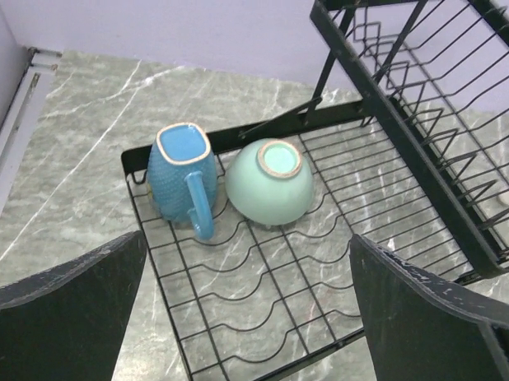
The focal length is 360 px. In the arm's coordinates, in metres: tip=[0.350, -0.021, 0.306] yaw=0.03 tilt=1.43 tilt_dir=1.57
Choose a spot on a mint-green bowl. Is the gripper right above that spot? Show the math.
Mint-green bowl: at (268, 172)
Where the gripper would land: (205, 344)
Error right in the picture ≈ 0.051 m
Error up in the picture ≈ 0.178 m
Picture right, in the arm's axes = (cos(yaw), sin(yaw)) = (cos(0.03), sin(0.03)) = (1.000, 0.030)
Picture up, in the arm's axes = (-sin(yaw), cos(yaw)) = (-0.030, 1.000)
Move = error right * picture right + error up * picture up = 0.051 * (1.000, 0.030) + 0.178 * (-0.030, 1.000) = (0.046, 0.180) m
Goal = tip + move = (0.350, -0.021) + (0.046, 0.180) = (0.396, 0.159) m
Distance to move = sqrt(0.046^2 + 0.180^2) = 0.186 m
Lined up (within 0.02 m)? 0.186 >= 0.02, so no
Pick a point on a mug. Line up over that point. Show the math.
Mug: at (183, 181)
Where the gripper would land: (205, 344)
Error right in the picture ≈ -0.041 m
Error up in the picture ≈ 0.138 m
Picture right, in the arm's axes = (cos(yaw), sin(yaw)) = (cos(0.03), sin(0.03)) = (1.000, 0.030)
Picture up, in the arm's axes = (-sin(yaw), cos(yaw)) = (-0.030, 1.000)
Move = error right * picture right + error up * picture up = -0.041 * (1.000, 0.030) + 0.138 * (-0.030, 1.000) = (-0.045, 0.137) m
Goal = tip + move = (0.350, -0.021) + (-0.045, 0.137) = (0.305, 0.116) m
Distance to move = sqrt((-0.045)^2 + 0.137^2) = 0.144 m
Lined up before moving (within 0.02 m)? 0.144 >= 0.02, so no
